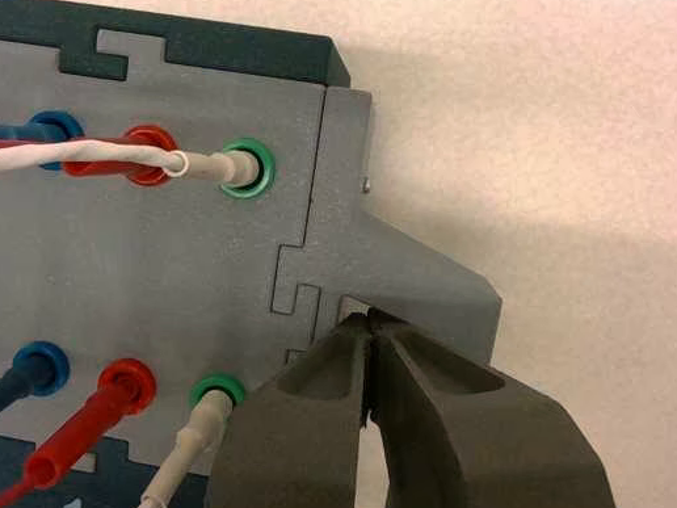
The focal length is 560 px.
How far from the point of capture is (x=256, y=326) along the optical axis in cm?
12.8

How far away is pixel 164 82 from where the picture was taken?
0.378ft

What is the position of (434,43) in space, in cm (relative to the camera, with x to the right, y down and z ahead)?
(2.9, -6.3, 16.5)

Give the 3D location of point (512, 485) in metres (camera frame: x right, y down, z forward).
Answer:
(0.022, 0.029, 0.071)

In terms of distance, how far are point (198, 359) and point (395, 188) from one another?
0.262 ft

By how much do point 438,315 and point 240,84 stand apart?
2.57 inches

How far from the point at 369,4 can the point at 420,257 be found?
0.087 m

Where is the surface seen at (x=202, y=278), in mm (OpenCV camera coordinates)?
(-31, 6, 126)

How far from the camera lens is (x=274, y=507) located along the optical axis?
0.231 feet

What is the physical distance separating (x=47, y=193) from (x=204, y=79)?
0.046 meters

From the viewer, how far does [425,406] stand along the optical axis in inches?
3.42

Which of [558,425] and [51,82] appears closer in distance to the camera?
[558,425]

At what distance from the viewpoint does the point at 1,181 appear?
12.6 centimetres

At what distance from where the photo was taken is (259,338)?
12.8 centimetres

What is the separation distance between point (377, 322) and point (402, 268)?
0.014 m

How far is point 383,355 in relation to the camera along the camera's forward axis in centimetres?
11.6

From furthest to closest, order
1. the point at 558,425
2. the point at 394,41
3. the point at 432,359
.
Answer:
the point at 394,41 → the point at 432,359 → the point at 558,425

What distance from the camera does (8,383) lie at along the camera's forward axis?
0.124 meters

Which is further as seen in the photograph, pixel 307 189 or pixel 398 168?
pixel 398 168

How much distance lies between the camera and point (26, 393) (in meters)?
0.127

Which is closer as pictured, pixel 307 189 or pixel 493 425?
pixel 493 425

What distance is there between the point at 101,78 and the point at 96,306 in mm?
52

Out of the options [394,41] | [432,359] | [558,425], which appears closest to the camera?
[558,425]
